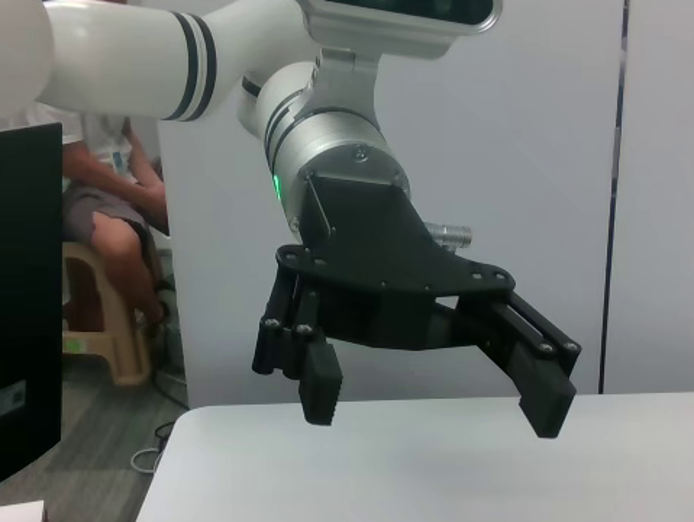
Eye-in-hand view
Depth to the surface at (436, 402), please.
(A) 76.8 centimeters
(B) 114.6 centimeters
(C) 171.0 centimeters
(A) 76.8 centimeters
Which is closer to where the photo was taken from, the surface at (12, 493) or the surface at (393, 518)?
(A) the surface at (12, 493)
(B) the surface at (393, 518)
(B) the surface at (393, 518)
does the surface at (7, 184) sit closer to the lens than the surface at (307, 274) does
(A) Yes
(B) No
(B) No
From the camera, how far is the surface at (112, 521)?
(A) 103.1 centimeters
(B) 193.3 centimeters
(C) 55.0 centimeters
(B) 193.3 centimeters
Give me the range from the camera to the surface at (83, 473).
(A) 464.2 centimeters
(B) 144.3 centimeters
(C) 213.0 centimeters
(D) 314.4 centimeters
(C) 213.0 centimeters
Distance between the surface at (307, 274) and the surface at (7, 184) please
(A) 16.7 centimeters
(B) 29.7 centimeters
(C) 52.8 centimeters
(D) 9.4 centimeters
(C) 52.8 centimeters
